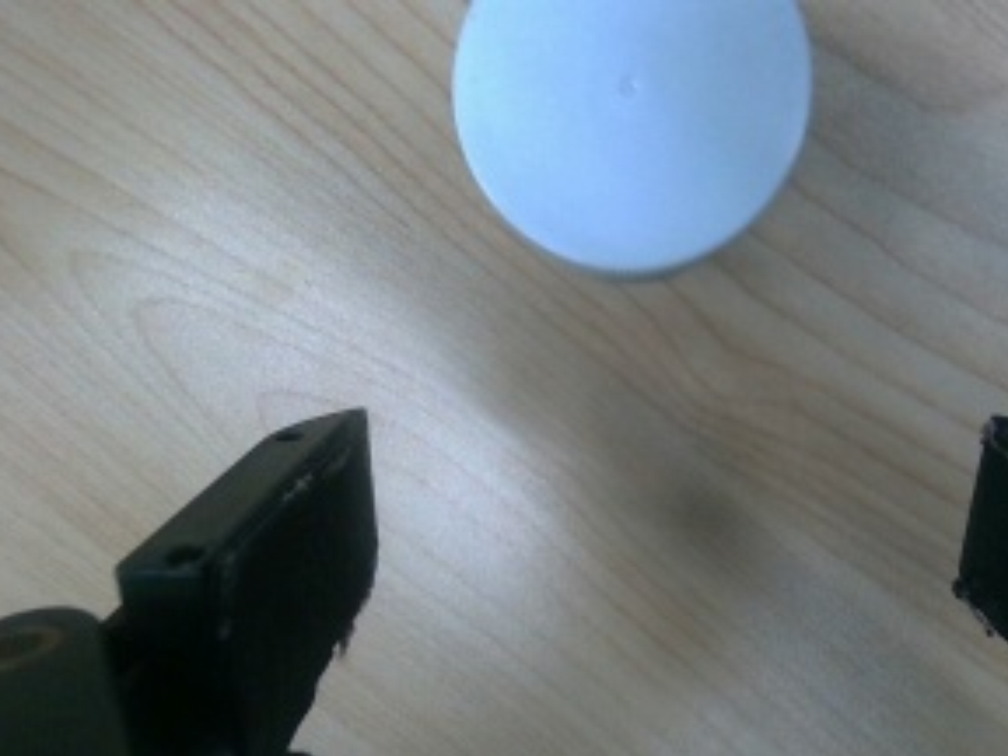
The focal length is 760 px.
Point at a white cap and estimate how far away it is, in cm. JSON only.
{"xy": [635, 120], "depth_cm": 8.5}
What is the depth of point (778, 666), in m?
0.150
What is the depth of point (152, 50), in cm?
13.8
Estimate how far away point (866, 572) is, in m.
0.147
